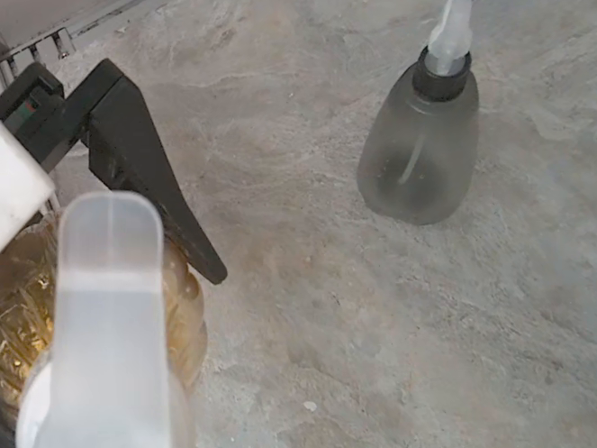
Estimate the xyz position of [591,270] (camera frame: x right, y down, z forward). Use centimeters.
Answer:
(20.6, 3.2, 55.8)

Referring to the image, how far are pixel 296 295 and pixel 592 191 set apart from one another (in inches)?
9.56

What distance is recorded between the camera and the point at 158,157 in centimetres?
22.9

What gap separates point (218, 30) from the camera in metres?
0.638

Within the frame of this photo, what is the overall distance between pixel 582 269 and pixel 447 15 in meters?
0.239

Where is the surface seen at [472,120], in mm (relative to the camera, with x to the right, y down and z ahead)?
(109, -67, 477)

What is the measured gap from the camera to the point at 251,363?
0.519 m

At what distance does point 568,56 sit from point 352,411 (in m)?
0.350

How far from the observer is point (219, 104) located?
23.86 inches

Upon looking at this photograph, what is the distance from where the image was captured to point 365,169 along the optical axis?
543 mm

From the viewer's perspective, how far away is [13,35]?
0.677 m

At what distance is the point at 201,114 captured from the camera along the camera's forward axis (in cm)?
60.1

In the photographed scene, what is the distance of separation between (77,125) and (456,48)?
0.912 feet

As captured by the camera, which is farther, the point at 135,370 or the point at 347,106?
the point at 347,106

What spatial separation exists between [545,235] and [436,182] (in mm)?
102

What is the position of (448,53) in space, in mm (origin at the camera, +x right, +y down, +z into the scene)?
(84, -99, 421)

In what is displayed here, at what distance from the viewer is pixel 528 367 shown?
1.737ft

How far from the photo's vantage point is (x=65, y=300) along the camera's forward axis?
8.6cm

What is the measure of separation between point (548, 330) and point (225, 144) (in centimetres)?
28.9
